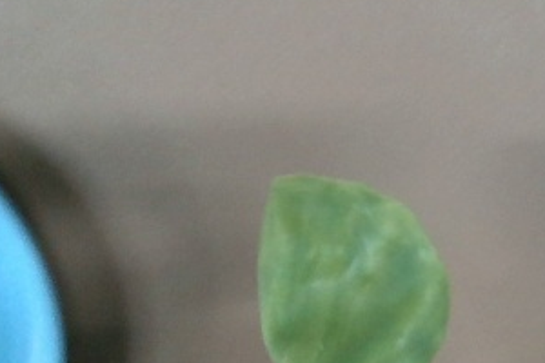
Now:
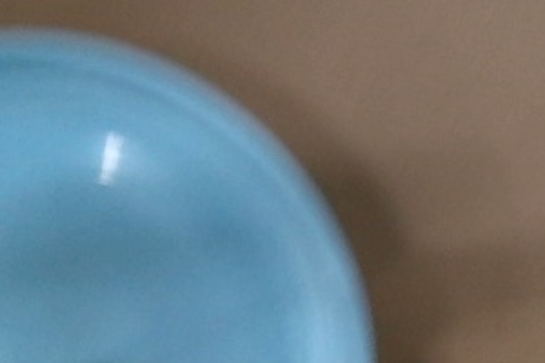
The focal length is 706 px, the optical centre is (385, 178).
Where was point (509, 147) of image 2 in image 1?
[212, 242]
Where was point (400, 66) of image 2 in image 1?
[136, 160]
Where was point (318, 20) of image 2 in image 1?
[76, 108]
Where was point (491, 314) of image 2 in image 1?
out of view
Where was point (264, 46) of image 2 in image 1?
[27, 118]
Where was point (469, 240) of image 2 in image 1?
[169, 307]
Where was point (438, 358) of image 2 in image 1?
out of view
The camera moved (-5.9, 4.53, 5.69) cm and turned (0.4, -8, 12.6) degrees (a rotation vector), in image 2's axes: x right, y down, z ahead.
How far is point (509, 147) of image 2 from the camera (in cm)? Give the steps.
In image 1: (212, 242)
Lens distortion: small
Corrected for the turn = (212, 242) rotated by (-0.4, 8, -12.6) degrees = (331, 270)
Disparity in x = 331 - 509 = -178 px
Pixels from centre = 331 - 385 = -54 px
Depth = (focal length * move right - pixels from centre * move ahead) / disparity = (706 * (-5.9) - (-54) * 5.69) / (-178) = (-4165.4 - (-307.26)) / (-178) = -3858.14 / (-178) = 21.7 cm
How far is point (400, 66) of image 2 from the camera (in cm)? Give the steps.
In image 1: (136, 160)
Lens distortion: small
Corrected for the turn = (136, 160) rotated by (-0.4, 8, -12.6) degrees = (244, 208)
Disparity in x = 244 - 400 = -156 px
Pixels from centre = 244 - 385 = -141 px
Depth = (focal length * move right - pixels from centre * move ahead) / disparity = (706 * (-5.9) - (-141) * 5.69) / (-156) = (-4165.4 - (-802.29)) / (-156) = -3363.11 / (-156) = 21.6 cm
